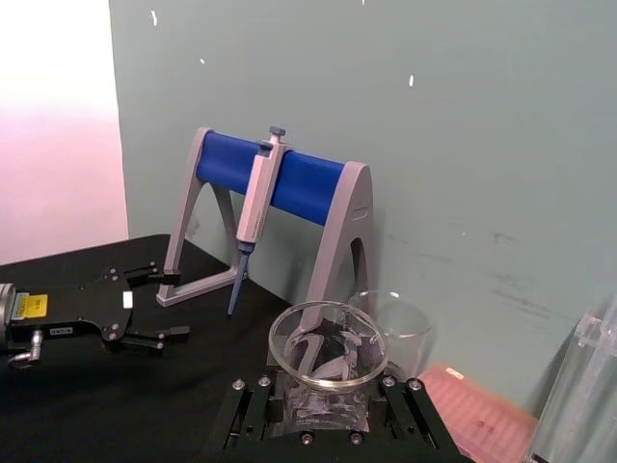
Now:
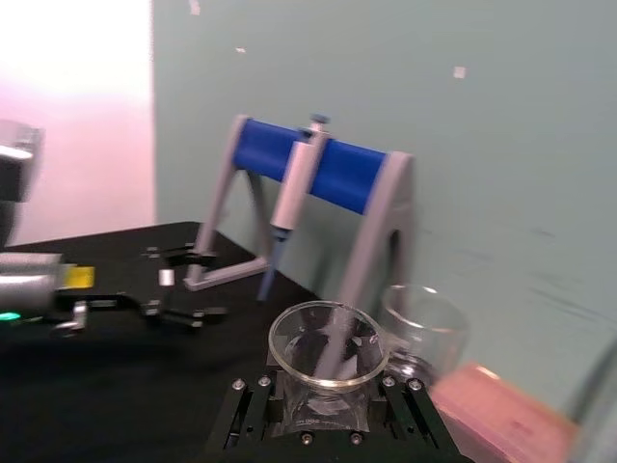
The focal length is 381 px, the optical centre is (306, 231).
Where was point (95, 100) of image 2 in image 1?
[56, 115]
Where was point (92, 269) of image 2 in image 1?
[45, 297]
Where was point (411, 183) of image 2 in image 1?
[369, 192]
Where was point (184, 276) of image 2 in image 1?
[156, 291]
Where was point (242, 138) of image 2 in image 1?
[203, 150]
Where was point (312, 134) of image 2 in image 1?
[270, 147]
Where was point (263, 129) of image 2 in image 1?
[224, 142]
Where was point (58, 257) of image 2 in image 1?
[7, 287]
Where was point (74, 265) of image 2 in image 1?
[26, 294]
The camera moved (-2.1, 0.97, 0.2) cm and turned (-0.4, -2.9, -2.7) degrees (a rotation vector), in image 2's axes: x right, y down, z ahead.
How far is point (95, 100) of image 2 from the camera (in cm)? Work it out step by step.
In image 1: (56, 115)
Lens distortion: small
With the camera's turn undone = (56, 115) rotated by (0.4, 2.9, 2.7) degrees = (88, 105)
Disparity in x = 88 - 95 = -7 px, too small to triangulate
Depth by eye ≈ 92.3 cm
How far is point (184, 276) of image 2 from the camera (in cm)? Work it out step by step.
In image 1: (156, 291)
Lens distortion: small
With the camera's turn undone = (156, 291) rotated by (0.4, 2.9, 2.7) degrees = (175, 281)
Disparity in x = 175 - 184 = -9 px, too small to triangulate
Depth by eye ≈ 64.0 cm
